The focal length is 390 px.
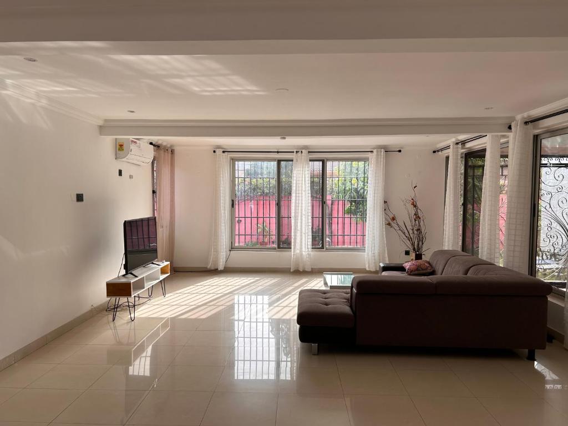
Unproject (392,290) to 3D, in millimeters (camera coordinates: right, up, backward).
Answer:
(1013, -724, -3660)

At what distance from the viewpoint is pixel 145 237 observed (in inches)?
220

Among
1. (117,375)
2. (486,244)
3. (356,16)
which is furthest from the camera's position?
(486,244)

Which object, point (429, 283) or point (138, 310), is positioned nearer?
point (429, 283)

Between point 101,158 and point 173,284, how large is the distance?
2569 mm

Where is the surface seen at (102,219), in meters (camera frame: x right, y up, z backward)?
(-2.40, -0.09, -5.21)

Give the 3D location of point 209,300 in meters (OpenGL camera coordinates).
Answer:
(-1.08, -1.28, -5.71)

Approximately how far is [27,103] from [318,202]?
5.27 meters

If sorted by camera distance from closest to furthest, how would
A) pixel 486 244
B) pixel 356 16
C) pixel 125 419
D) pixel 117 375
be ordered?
pixel 356 16 → pixel 125 419 → pixel 117 375 → pixel 486 244

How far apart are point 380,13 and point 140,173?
510 centimetres

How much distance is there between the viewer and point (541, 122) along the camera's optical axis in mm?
4422

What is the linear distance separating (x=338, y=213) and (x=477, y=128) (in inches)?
136

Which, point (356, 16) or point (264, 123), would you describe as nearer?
point (356, 16)

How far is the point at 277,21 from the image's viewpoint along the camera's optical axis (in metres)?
2.23

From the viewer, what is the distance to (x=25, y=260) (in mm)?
3734

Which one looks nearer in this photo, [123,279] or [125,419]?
[125,419]

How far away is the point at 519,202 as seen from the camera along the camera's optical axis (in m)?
4.55

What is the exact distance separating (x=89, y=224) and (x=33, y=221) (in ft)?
3.39

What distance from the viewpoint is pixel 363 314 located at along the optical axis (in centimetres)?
370

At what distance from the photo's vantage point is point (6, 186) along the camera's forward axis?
3.49m

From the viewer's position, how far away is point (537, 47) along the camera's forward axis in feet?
7.60

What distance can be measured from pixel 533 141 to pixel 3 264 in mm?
5700

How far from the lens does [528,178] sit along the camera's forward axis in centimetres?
454
